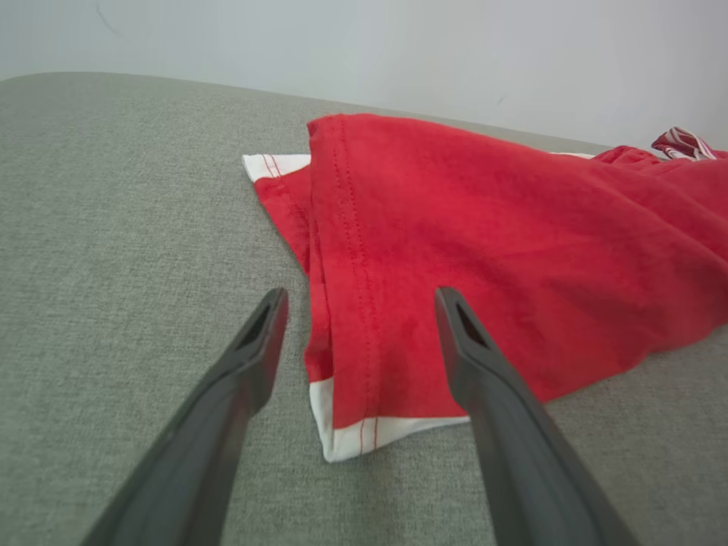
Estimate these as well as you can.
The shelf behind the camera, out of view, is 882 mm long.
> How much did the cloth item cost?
Can't tell from the photo.
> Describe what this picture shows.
Two dark gripper fingers reach toward a folded piece of fabric lying on a grey surface, with a pale wall behind it.
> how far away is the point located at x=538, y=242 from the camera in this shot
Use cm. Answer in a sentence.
Seen from the camera, the point located at x=538, y=242 lies at a depth of 17.2 centimeters.
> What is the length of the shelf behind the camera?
The shelf behind the camera is 882 mm long.
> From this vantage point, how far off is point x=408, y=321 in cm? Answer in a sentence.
Point x=408, y=321 lies at roughly 15.4 centimeters from the camera.
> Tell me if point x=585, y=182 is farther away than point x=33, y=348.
Yep
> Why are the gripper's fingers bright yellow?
The gripper's fingers aren't yellow; they are dark grey or black.
